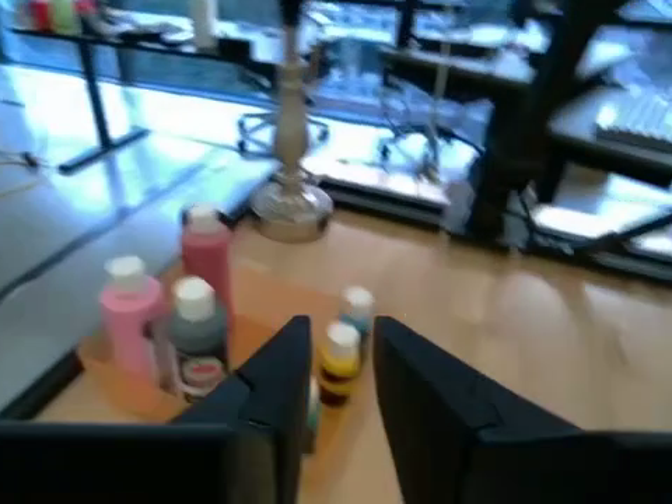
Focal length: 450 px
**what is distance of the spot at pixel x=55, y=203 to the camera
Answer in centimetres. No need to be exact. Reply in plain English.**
The depth of the spot at pixel x=55, y=203 is 232 centimetres.

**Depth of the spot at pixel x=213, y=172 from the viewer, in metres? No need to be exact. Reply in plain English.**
The camera sees the spot at pixel x=213, y=172 at a depth of 2.78 metres.

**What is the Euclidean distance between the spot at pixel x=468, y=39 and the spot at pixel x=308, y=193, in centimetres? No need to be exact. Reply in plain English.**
Taking depth into account, the spot at pixel x=468, y=39 and the spot at pixel x=308, y=193 are 73 centimetres apart.

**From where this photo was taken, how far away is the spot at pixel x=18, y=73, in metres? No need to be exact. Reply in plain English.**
The spot at pixel x=18, y=73 has a depth from the camera of 4.08 metres.

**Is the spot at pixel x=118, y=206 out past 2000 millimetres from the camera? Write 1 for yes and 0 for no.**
1

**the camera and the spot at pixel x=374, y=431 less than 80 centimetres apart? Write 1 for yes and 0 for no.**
1

